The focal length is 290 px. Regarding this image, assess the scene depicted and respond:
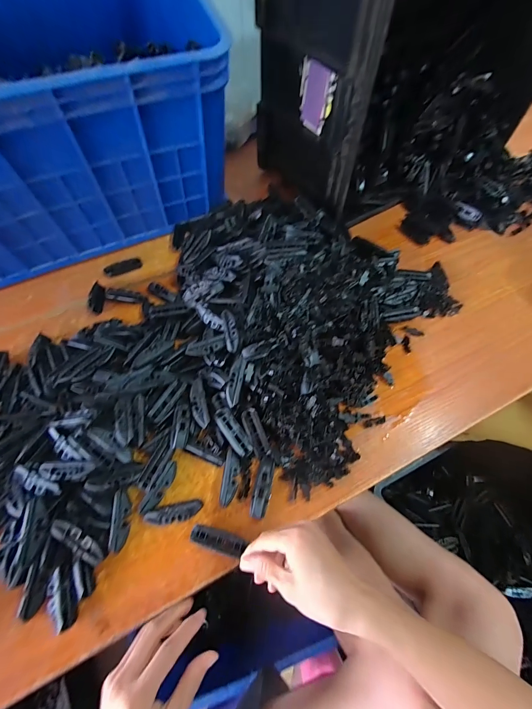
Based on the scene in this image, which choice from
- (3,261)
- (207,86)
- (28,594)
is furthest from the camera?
(3,261)

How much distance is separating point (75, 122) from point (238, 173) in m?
0.475

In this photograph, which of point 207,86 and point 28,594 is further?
point 207,86

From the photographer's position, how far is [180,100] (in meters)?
0.438

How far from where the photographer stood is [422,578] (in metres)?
0.433

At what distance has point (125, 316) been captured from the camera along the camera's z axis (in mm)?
554

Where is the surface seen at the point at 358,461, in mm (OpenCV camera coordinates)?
(131, 151, 415)

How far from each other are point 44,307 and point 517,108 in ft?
3.837

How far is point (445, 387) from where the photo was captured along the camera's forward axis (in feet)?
1.543

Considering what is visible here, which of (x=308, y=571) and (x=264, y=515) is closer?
(x=308, y=571)

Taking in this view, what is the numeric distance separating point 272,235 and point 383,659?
56.1 cm

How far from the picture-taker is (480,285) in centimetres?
58.6

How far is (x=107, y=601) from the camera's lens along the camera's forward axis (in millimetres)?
339

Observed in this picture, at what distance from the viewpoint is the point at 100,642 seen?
32.0 centimetres

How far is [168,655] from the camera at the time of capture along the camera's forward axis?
10.49 inches

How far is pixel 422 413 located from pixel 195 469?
0.346 meters

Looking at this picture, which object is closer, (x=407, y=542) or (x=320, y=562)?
(x=320, y=562)

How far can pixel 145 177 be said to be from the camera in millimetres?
524

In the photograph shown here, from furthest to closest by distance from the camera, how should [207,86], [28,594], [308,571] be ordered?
[207,86] > [28,594] > [308,571]

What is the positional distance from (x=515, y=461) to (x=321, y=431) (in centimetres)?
71.0

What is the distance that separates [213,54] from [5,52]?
1.162 feet

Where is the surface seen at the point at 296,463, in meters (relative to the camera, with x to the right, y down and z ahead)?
(0.042, 0.150, 0.404)

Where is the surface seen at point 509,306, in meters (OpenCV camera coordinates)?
(0.459, -0.090, 0.555)
